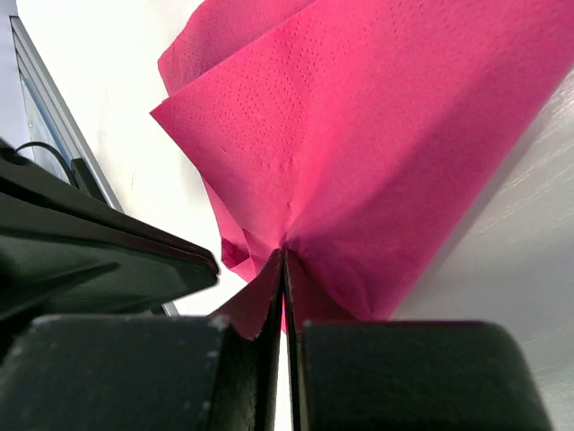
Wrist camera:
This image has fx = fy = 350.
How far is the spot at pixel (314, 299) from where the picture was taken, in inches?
3.6 inches or so.

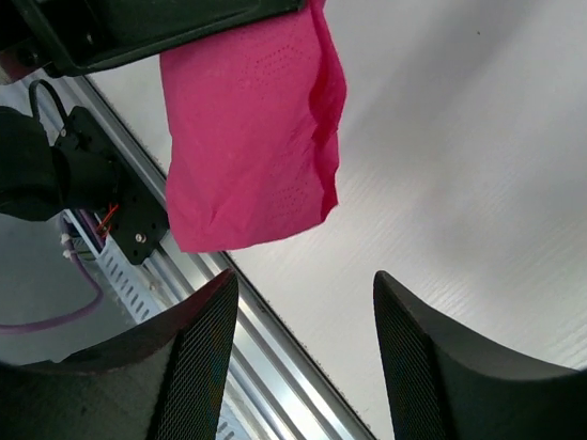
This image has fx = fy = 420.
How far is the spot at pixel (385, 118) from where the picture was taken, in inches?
12.5 inches or so.

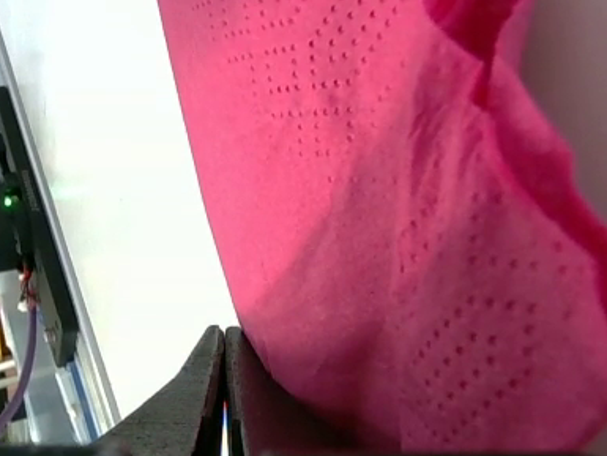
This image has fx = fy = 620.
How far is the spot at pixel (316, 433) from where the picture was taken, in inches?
3.4 inches or so.

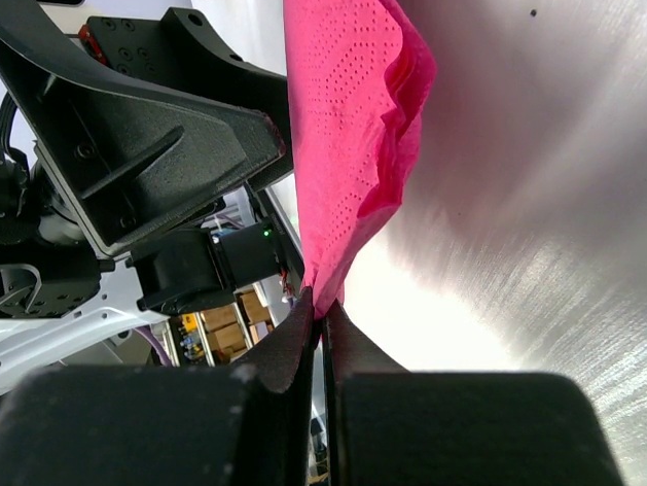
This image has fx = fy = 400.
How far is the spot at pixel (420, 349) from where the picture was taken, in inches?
8.1 inches or so.

